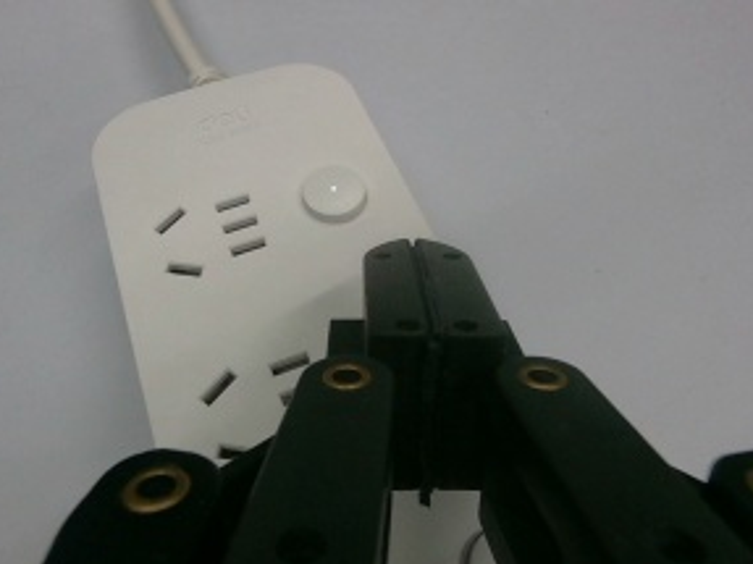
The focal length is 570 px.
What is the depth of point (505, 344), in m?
0.08
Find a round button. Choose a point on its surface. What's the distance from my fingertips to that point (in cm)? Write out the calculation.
Where the fingertips would meet: at (395, 290), depth ≈ 10.8 cm
Round button: at (334, 190), depth ≈ 12.8 cm
Forward = object depth - fingertip depth = 12.8 - 10.8 = 2.0 cm
Right of the fingertips ≈ -1.3 cm
Down from the fingertips ≈ -2.3 cm
Distance = sqrt(forward^2 + right^2 + down^2) = sqrt(2.0^2 + (-1.3)^2 + (-2.3)^2) = 3.3 cm
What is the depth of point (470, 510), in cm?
8.7
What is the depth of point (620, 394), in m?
0.15
